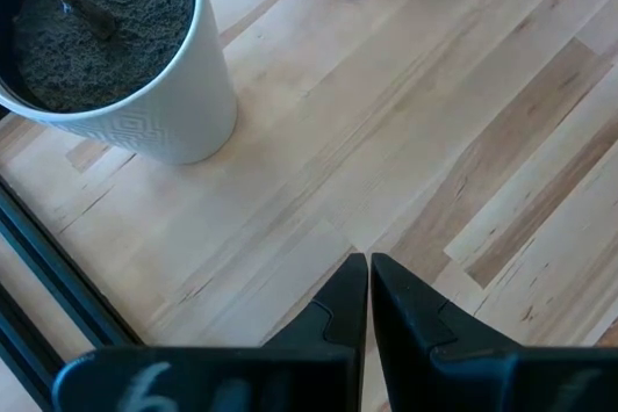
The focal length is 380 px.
How far does the plant pot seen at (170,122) sit from the gripper fingertips?
0.179 m
